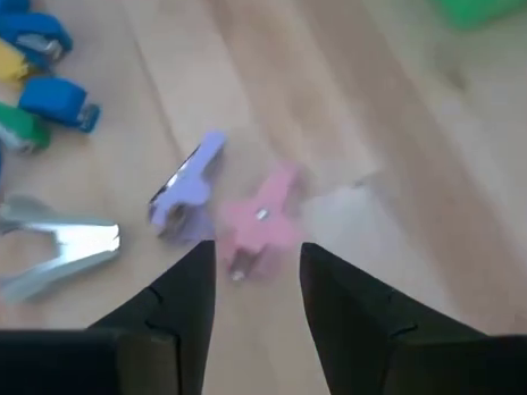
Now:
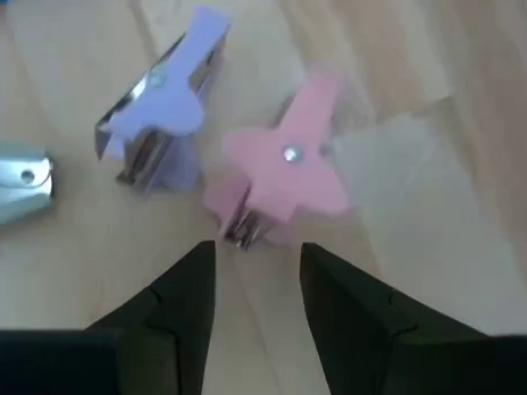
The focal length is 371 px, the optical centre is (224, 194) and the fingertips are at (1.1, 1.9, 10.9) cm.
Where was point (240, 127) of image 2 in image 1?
[232, 199]
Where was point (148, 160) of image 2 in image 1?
[178, 224]
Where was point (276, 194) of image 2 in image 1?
[252, 236]
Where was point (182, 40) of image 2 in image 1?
[198, 149]
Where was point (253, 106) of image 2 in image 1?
[246, 186]
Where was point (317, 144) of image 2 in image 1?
[280, 206]
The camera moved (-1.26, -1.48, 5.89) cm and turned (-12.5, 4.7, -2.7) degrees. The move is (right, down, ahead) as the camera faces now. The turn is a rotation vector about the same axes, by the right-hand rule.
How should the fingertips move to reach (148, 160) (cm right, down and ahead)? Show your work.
Same point in image 1: (178, 224)
Lens distortion: small
Without the rotation = (178, 224) rotated by (12.5, -4.7, 2.7) degrees = (147, 140)
Disparity in y = 140 - 160 = -20 px
Pixels from centre = 140 - 194 = -54 px
Depth = (focal length * move down - pixels from centre * move ahead) / disparity = (371 * (-1.48) - (-54) * 5.89) / (-20) = (-549.08 - (-318.06)) / (-20) = -231.02 / (-20) = 11.6 cm
Right of the camera = (x - centre x) * depth / focal length = (148 - 224) * 11.6 / 371 = -2.4 cm
Down from the camera = (y - centre y) * depth / focal length = (160 - 194) * 11.6 / 371 = -1.1 cm
Offset = (right, down, depth) - fingertips = (-2.4, -1.1, 11.6) - (1.1, 1.9, 10.9) = (-3.5, -3.0, 0.7) cm
Between the fingers? no
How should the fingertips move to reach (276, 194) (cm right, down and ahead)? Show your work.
Same point in image 1: (252, 236)
Lens distortion: small
Without the rotation = (252, 236) rotated by (12.5, -4.7, 2.7) degrees = (221, 155)
Disparity in x = 221 - 276 = -55 px
Pixels from centre = 221 - 224 = -3 px
Depth = (focal length * move right - pixels from centre * move ahead) / disparity = (371 * (-1.26) - (-3) * 5.89) / (-55) = (-467.46 - (-17.67)) / (-55) = -449.79 / (-55) = 8.2 cm
Right of the camera = (x - centre x) * depth / focal length = (276 - 224) * 8.2 / 371 = 1.1 cm
Down from the camera = (y - centre y) * depth / focal length = (194 - 194) * 8.2 / 371 = 0.0 cm
Offset = (right, down, depth) - fingertips = (1.1, 0.0, 8.2) - (1.1, 1.9, 10.9) = (0.0, -1.9, -2.7) cm
Between the fingers? no
